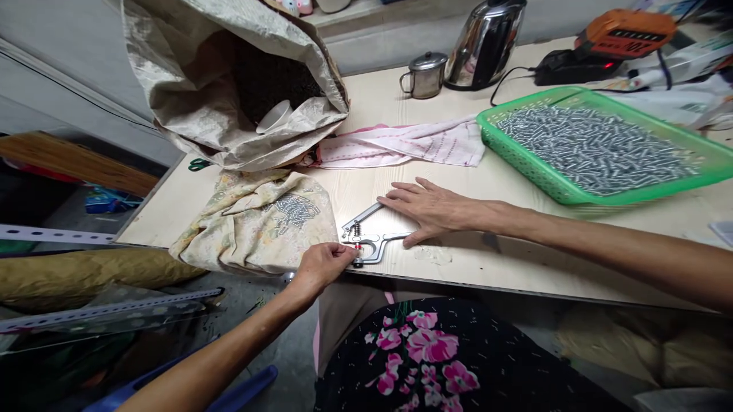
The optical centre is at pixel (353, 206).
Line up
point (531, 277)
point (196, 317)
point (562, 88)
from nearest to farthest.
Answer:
point (531, 277)
point (562, 88)
point (196, 317)

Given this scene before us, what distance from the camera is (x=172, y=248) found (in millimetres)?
396

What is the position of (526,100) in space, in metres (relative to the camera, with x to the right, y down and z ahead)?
(0.314, -0.255, 0.327)

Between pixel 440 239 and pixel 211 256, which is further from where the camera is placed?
pixel 211 256

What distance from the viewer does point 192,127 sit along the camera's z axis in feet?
1.115

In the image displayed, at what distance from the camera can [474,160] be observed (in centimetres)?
34.9

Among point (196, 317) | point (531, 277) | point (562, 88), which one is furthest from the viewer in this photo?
point (196, 317)

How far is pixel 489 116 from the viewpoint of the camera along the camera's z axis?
33.5 cm

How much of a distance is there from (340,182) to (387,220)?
0.156 metres

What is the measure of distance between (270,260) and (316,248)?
0.132 meters

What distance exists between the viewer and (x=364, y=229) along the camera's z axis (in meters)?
0.337

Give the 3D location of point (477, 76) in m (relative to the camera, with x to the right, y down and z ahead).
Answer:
(0.283, -0.393, 0.410)

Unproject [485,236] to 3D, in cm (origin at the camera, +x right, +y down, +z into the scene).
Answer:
(20.5, 6.5, 28.1)

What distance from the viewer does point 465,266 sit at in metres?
0.271

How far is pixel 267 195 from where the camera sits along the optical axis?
0.391 meters

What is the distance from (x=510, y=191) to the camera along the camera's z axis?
12.38 inches

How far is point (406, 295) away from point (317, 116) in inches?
20.30

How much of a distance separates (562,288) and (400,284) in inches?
9.72

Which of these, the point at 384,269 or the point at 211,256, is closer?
the point at 384,269

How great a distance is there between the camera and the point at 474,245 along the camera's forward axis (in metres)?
0.280

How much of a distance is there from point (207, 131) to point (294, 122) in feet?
0.572

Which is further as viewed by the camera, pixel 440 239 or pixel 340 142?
pixel 340 142

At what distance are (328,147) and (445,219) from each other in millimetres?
326
